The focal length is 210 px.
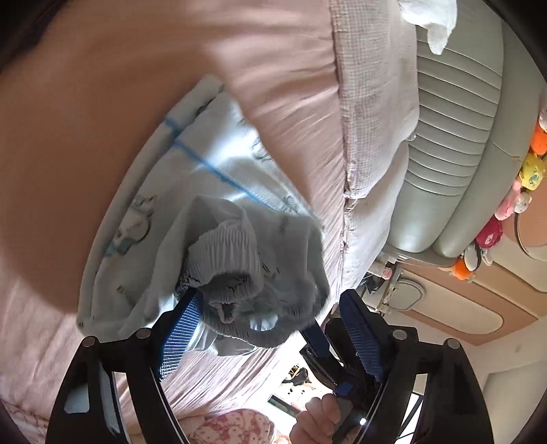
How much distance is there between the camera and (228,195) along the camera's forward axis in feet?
0.43

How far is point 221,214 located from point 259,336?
0.09 meters

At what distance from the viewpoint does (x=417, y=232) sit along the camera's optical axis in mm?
762

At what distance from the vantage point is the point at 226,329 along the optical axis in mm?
131

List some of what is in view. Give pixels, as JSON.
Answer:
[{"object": "headboard", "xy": [455, 143]}]

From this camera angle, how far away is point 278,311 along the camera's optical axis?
0.13 meters

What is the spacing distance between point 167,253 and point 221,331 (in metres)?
0.07

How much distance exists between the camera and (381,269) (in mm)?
1025

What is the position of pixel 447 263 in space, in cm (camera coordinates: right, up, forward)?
(95.1, -16.6, 82.6)

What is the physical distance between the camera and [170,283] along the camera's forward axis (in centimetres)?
10.7

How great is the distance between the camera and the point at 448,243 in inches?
29.36

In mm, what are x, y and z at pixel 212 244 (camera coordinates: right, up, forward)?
(-30, -6, 105)

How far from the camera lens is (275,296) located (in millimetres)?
133
